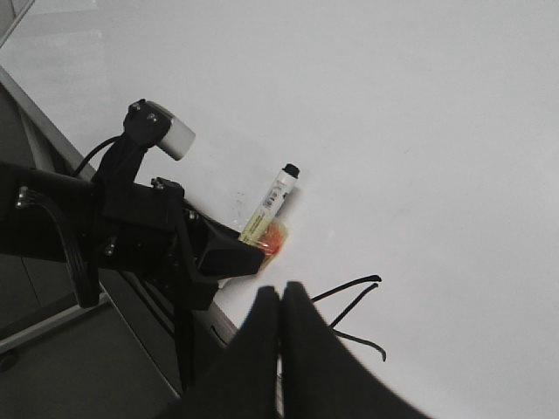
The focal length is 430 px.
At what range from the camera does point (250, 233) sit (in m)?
0.352

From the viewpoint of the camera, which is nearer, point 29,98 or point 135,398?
point 29,98

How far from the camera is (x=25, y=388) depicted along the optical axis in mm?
1249

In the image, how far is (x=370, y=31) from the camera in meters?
0.395

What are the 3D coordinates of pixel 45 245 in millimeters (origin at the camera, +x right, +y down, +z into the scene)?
(-145, 28, 264)

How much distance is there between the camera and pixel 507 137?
0.309 meters

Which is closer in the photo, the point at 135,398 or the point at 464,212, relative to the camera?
the point at 464,212

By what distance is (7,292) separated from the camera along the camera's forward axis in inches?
45.23

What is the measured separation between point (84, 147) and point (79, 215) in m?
0.300

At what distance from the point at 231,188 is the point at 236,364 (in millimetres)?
340

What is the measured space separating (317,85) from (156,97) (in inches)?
8.09

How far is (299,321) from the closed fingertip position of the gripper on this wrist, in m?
0.028

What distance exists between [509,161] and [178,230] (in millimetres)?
236

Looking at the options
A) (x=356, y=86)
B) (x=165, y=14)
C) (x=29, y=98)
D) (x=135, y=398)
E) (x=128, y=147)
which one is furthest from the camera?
(x=135, y=398)

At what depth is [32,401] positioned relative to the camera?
122.2 centimetres

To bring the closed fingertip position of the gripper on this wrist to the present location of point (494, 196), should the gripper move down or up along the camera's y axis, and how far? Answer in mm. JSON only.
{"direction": "up", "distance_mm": 34}

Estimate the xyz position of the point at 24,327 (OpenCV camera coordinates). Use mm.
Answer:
(-753, 371, 1255)

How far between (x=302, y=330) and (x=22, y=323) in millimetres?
1410

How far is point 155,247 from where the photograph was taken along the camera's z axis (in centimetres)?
29.5

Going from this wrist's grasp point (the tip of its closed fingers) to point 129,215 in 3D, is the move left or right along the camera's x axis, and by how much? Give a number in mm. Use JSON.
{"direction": "left", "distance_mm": 101}

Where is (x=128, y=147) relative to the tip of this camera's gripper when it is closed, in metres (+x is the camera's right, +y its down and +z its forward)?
(-0.101, -0.066, 0.161)

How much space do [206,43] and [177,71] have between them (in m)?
0.047

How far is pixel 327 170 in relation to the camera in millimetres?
369

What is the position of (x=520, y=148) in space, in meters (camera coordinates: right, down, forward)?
(0.166, -0.036, 0.303)

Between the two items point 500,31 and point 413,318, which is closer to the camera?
point 413,318

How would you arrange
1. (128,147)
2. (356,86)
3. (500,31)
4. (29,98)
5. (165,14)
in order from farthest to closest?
(29,98) → (165,14) → (356,86) → (500,31) → (128,147)

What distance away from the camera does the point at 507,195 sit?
0.972ft
